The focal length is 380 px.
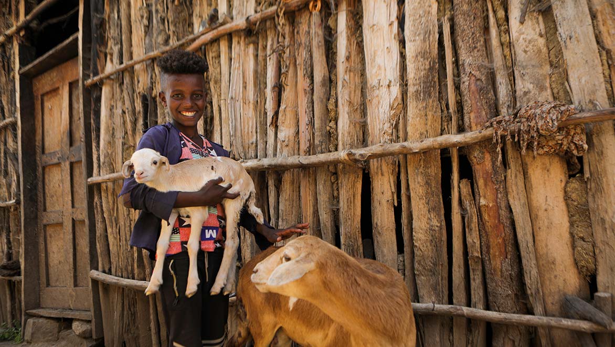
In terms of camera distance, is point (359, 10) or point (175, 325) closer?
point (175, 325)

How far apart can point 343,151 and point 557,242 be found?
1503 mm

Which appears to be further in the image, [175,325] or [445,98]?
[445,98]

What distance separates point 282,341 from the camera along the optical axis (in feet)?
9.76

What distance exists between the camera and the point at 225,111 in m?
4.05

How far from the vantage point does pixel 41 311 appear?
589 cm

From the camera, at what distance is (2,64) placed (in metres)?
7.04

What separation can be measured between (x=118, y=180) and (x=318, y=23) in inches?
129

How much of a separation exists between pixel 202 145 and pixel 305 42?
4.94ft

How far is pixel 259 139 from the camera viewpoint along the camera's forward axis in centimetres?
378

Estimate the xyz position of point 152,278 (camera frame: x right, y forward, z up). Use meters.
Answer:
(-0.89, 2.16, -0.60)

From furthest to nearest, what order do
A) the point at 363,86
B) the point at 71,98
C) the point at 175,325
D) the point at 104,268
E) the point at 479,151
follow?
the point at 71,98, the point at 104,268, the point at 363,86, the point at 479,151, the point at 175,325

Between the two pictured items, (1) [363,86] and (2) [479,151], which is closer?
(2) [479,151]

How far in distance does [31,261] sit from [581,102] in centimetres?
759

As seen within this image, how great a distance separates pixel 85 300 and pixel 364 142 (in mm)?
5069

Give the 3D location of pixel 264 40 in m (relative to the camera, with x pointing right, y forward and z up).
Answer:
(-0.44, 3.83, 1.35)

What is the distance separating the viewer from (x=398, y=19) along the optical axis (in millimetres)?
3002

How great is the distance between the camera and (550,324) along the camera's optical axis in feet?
7.25

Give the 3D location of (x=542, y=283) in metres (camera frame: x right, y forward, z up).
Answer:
(1.47, 2.35, -0.69)

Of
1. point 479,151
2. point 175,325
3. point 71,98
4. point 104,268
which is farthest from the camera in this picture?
point 71,98

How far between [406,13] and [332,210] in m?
1.70

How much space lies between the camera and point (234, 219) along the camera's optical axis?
7.74 feet

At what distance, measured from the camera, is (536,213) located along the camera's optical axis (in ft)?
7.79
